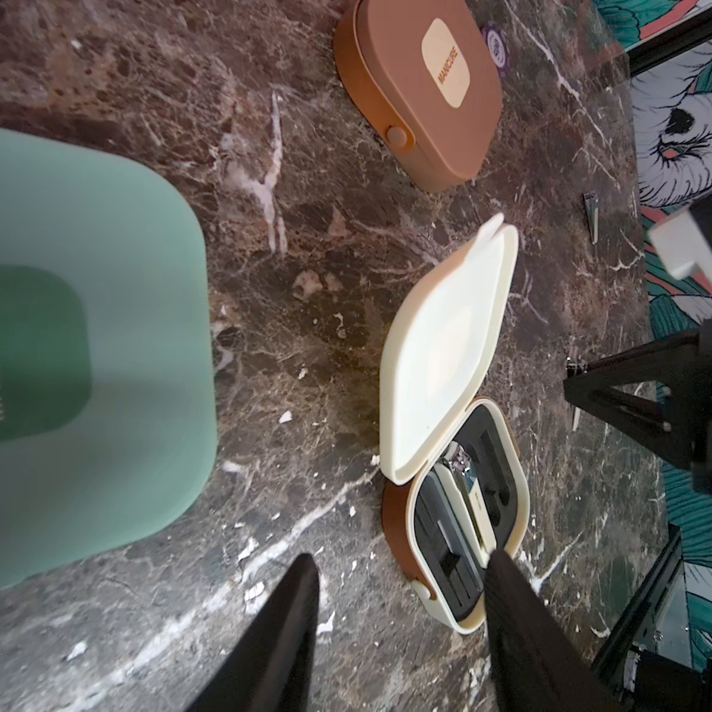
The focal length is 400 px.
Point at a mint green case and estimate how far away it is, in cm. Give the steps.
Location: (24, 309)
Edges: (27, 136), (27, 575)
Size in the image = 575 - 136 = 439 px
Real size ~ 10.4 cm
Depth = focal length * real size / size in the image = 400 * 10.4 / 439 = 9.5 cm
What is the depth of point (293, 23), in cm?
19.5
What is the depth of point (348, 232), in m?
0.211
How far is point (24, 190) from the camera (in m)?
0.102
